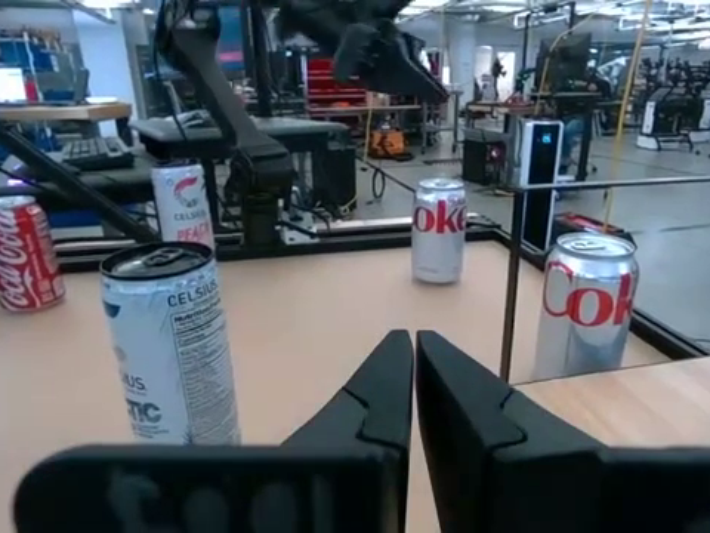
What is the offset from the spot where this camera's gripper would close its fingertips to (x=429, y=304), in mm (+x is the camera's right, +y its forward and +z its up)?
(74, 451, -25)

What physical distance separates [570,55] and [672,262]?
2.11 metres

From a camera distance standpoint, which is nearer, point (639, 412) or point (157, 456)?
point (157, 456)

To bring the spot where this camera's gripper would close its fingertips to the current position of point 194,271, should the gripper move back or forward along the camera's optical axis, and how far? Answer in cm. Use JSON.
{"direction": "forward", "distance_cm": 12.6}

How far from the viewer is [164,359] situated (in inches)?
9.19

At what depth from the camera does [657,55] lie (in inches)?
162.55

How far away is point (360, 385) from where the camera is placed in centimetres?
7.6

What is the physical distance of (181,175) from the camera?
1.844 feet

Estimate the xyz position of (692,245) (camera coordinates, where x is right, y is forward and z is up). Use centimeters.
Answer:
(216.6, 297.4, 13.8)

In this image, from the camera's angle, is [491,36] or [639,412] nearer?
[639,412]

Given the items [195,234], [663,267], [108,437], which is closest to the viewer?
[108,437]

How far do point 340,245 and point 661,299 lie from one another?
214.8 cm

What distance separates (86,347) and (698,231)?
3.78 m

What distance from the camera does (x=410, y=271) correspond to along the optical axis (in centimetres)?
65.9

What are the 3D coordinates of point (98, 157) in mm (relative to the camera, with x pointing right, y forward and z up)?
(-636, 1204, 270)

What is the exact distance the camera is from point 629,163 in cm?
407.0

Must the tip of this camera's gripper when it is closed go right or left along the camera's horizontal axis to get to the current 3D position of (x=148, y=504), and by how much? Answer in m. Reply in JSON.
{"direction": "left", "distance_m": 0.029}

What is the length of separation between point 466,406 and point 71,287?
27.95 inches

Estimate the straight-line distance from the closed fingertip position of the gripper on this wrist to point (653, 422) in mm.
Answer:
255

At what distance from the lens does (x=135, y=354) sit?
231mm

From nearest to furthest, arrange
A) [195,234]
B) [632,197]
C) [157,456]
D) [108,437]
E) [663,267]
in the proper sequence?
1. [157,456]
2. [108,437]
3. [195,234]
4. [663,267]
5. [632,197]

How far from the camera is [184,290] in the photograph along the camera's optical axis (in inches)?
9.09

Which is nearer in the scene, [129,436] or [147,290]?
[147,290]

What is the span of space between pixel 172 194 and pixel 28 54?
2240 millimetres

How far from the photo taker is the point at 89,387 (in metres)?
0.42

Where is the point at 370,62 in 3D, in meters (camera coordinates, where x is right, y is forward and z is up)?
(0.017, 0.498, 0.212)

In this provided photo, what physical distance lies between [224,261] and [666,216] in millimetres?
3523
